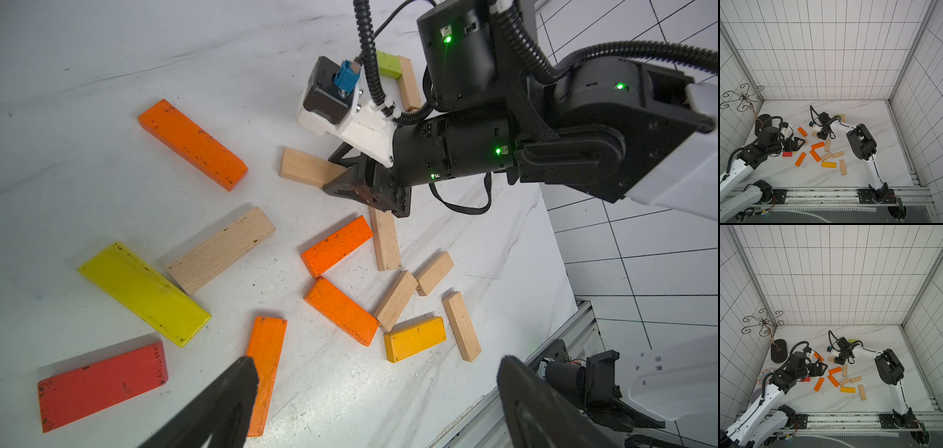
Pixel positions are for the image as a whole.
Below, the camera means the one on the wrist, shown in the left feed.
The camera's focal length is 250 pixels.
Operator: left/right distance from the fingertips to the orange block at (267, 349)
Report lengths in cm. Count right as positive.
Robot: -9.3
